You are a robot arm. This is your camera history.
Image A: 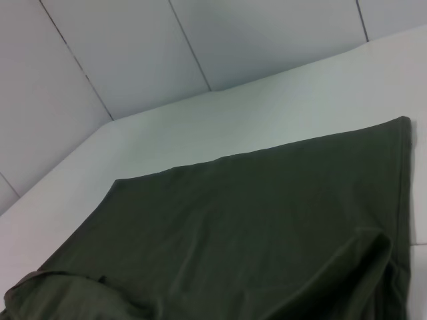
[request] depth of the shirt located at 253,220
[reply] 487 millimetres.
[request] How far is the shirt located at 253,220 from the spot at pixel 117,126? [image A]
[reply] It's about 762 millimetres.
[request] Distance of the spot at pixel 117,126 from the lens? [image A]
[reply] 1154 millimetres from the camera.
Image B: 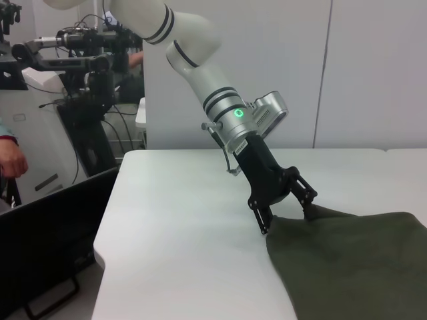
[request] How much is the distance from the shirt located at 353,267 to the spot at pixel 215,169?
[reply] My estimate is 374 millimetres.
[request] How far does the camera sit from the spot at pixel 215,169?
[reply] 808 millimetres, roughly.
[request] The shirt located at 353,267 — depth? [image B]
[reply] Roughly 495 millimetres from the viewpoint.
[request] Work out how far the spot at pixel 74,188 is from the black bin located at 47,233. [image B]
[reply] The distance is about 90 millimetres.
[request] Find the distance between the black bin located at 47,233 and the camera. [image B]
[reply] 713 millimetres.
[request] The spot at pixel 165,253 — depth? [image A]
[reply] I'd estimate 509 millimetres.
